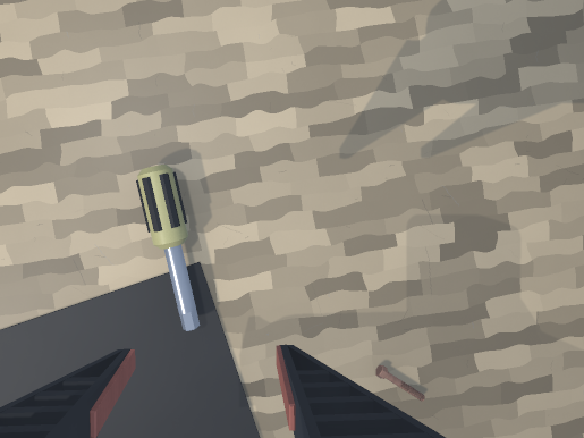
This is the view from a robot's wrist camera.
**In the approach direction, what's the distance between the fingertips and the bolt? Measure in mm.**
107mm

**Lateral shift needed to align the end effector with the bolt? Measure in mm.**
92mm to the right

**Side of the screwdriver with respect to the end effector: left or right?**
left

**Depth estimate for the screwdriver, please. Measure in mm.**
194mm

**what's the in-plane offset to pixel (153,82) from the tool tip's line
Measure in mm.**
39mm to the left and 105mm up

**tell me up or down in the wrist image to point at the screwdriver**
up

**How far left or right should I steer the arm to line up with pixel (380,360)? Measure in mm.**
92mm to the right

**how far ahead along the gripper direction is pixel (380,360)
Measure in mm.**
113mm

